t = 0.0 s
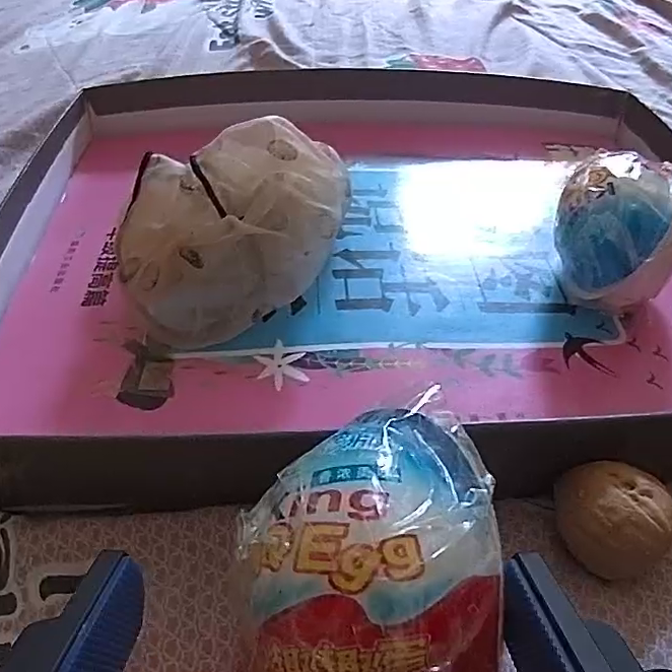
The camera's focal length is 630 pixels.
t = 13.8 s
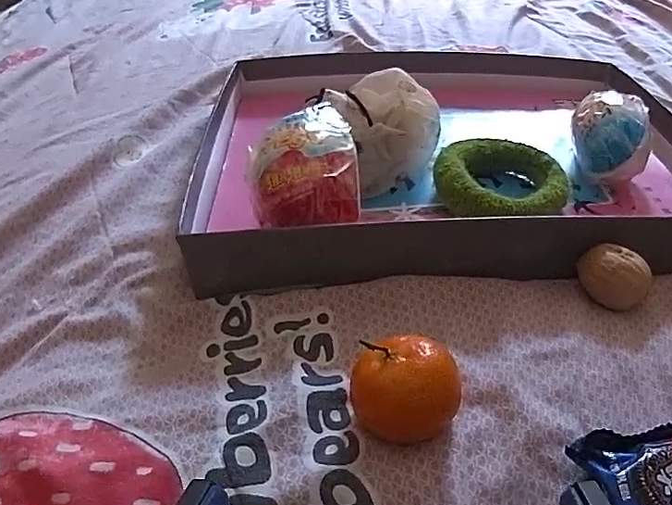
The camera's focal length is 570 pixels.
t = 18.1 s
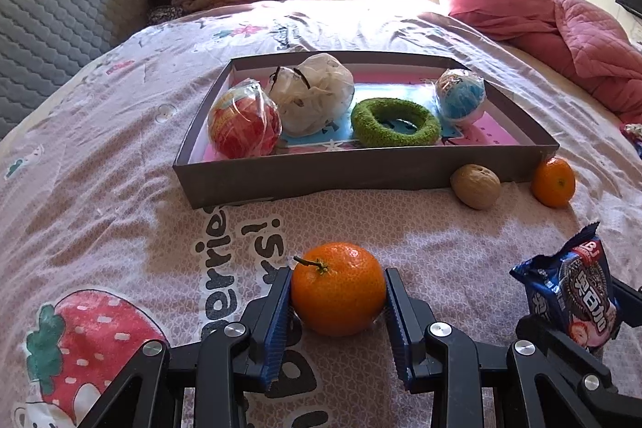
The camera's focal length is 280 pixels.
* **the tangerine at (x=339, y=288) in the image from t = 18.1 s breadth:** 0.036 m
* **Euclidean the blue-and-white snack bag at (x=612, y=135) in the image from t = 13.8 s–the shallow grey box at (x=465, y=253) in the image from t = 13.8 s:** 0.120 m
